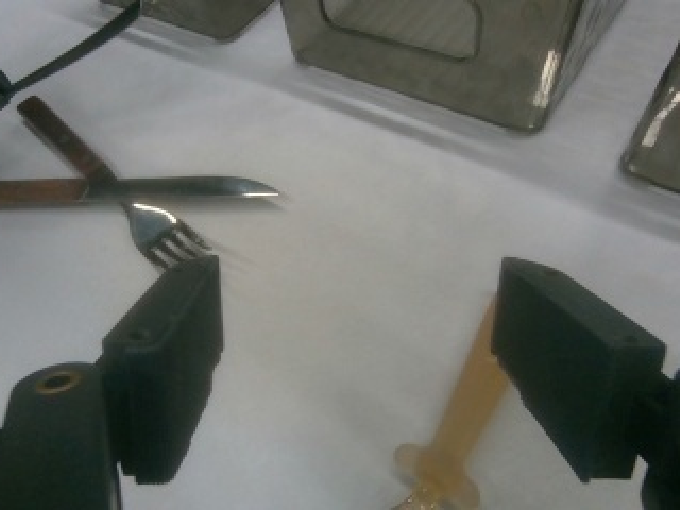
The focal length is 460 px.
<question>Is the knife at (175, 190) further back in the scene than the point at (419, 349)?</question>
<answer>yes</answer>
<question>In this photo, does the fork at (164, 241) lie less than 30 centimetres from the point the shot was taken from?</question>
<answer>yes</answer>
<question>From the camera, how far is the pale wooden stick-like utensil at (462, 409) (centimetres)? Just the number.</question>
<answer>15.4</answer>
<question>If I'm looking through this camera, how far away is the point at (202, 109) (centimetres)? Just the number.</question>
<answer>26.7</answer>
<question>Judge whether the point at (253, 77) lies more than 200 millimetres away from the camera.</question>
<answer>yes</answer>
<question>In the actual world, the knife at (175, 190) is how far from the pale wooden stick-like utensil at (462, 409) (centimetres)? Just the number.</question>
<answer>16.4</answer>
